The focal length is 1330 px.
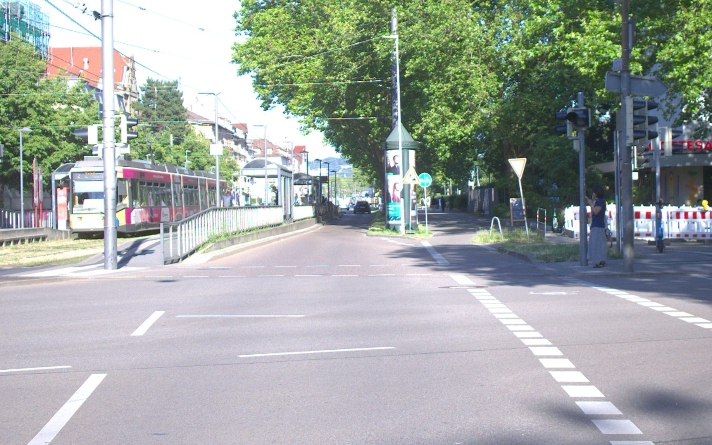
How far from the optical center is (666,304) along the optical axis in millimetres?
16563

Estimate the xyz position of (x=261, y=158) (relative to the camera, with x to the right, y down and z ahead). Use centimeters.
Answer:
(-452, -303, 6355)

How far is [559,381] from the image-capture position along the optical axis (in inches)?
401

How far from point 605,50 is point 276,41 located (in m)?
39.6

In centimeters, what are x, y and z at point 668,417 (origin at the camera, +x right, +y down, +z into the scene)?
(205, 127, 873)

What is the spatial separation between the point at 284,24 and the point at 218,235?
45223mm

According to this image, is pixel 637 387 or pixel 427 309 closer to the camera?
pixel 637 387

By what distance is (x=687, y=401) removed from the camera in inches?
365

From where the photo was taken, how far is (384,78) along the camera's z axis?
76.4 metres

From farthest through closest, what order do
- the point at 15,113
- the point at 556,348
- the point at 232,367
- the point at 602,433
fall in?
the point at 15,113
the point at 556,348
the point at 232,367
the point at 602,433

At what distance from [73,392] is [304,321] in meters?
5.21

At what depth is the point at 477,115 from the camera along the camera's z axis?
67.9 metres

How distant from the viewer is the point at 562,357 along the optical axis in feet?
37.4

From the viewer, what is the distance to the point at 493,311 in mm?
15780

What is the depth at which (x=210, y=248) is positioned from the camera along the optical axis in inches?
1340

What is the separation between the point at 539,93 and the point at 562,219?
389 inches

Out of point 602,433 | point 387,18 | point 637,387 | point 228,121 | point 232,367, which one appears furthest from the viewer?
point 387,18

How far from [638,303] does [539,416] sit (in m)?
8.29

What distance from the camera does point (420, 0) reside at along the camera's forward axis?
210ft

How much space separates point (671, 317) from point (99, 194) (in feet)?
157

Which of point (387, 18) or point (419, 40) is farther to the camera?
point (387, 18)

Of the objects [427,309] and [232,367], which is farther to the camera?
[427,309]

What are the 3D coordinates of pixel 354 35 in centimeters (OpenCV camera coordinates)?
(-8, -1004, 7154)
